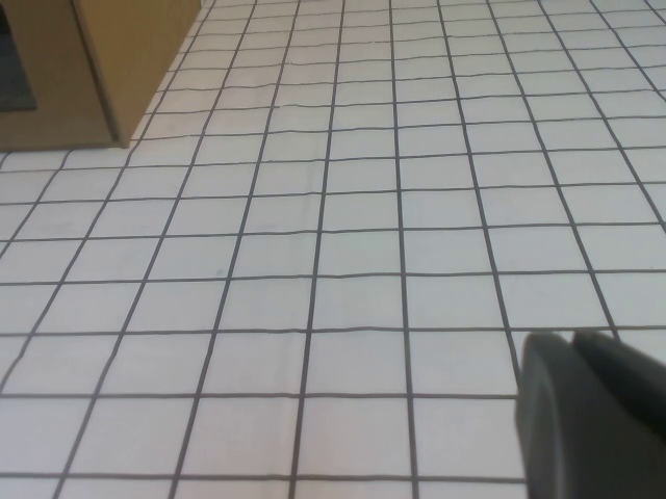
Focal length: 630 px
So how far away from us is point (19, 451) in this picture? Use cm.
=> 26.9cm
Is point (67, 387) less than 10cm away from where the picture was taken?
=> no
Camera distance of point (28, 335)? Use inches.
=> 12.6in
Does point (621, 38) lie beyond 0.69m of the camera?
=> no
